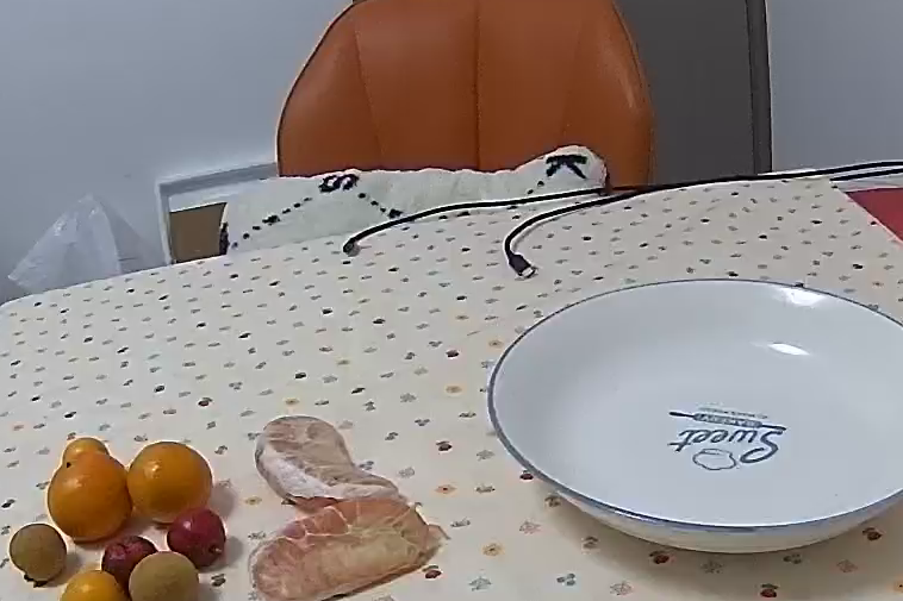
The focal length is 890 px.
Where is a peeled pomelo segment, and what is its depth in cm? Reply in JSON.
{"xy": [342, 548], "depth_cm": 34.3}
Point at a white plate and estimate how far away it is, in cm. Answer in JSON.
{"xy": [712, 413], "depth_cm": 39.2}
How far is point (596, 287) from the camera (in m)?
0.535
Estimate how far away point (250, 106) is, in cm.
180.8
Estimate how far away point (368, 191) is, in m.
1.018
